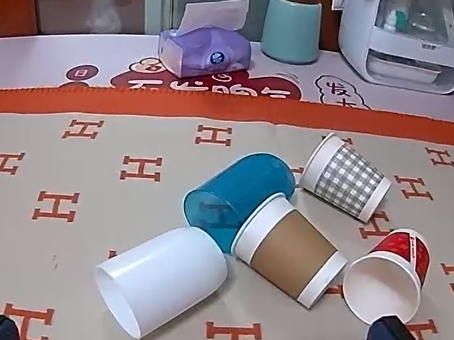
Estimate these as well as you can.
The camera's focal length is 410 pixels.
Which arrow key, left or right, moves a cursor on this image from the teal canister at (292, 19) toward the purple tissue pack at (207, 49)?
Left.
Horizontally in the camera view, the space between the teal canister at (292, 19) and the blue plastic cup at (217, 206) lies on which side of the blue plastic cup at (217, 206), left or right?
Right.
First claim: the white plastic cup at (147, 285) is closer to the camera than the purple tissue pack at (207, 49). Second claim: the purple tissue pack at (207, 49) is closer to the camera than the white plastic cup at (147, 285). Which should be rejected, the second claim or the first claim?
The second claim.
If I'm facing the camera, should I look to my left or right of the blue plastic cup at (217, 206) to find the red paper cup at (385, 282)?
Left.
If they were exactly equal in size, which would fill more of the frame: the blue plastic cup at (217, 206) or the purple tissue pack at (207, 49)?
The blue plastic cup.
